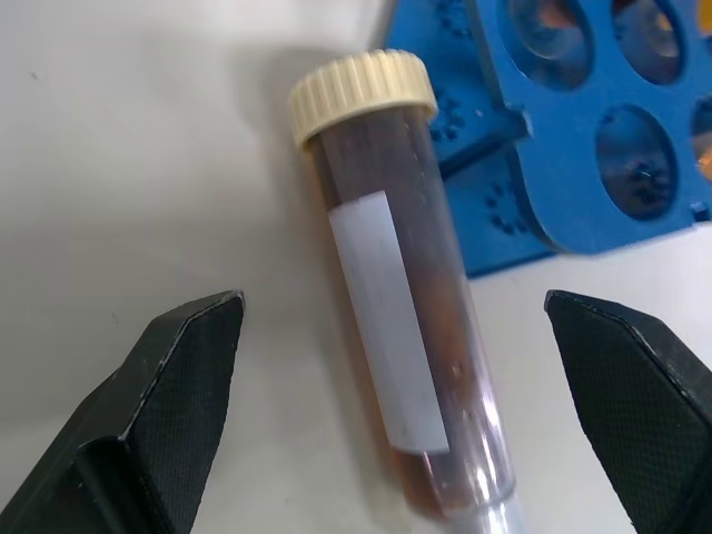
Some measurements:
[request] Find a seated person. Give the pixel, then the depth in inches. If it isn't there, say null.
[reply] null
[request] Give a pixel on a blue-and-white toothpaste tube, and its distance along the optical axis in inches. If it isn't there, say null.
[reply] null
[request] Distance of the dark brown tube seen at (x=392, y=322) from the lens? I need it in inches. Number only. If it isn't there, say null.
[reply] 4
